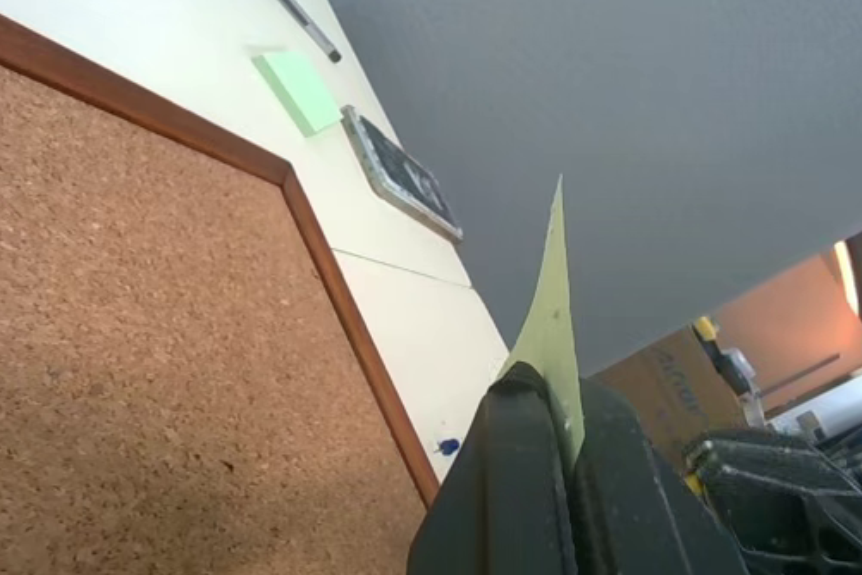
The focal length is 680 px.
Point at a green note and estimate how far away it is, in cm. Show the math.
Location: (288, 73)
Opposite edges: (275, 52), (326, 127)
Size in the image = √((326 - 275)² + (127 - 52)²) = 91 px
True size ≈ 5.4 cm
Distance from the camera = focal length × true size / size in the image = 680 × 5.4 / 91 = 40.4 cm
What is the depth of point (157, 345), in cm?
18.1
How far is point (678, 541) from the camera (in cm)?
6.3
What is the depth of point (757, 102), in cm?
67.6
